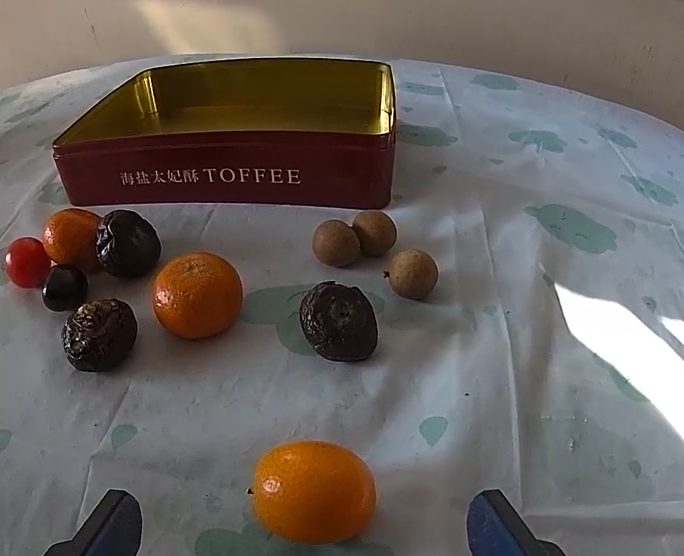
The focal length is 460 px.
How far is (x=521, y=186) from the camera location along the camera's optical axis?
1.047ft

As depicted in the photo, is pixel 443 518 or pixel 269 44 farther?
pixel 269 44

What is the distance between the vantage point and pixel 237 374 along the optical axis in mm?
191

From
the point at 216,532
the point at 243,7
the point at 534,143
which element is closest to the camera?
the point at 216,532

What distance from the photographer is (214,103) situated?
408mm

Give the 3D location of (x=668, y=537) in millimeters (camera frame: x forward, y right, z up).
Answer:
(136, 146, -100)

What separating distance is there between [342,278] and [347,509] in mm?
131

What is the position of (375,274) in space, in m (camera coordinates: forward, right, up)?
(0.241, 0.017, 0.002)

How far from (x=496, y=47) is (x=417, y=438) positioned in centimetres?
65.4

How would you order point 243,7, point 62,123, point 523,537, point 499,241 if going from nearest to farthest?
point 523,537
point 499,241
point 62,123
point 243,7

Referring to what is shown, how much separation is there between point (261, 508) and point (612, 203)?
344mm

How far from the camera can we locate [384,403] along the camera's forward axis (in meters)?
0.18

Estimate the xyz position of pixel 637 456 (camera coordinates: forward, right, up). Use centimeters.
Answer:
(16.6, 13.7, -7.3)

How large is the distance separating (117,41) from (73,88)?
0.719 ft

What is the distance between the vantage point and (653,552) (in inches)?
5.21

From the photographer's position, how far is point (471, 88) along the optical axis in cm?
49.4

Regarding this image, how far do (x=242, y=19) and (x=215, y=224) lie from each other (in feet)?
1.82

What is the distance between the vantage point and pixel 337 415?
177 millimetres

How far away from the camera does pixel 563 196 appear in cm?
31.7

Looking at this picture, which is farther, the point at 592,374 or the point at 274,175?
the point at 274,175

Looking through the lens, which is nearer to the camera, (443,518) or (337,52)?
(443,518)

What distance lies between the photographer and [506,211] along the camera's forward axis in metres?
0.29
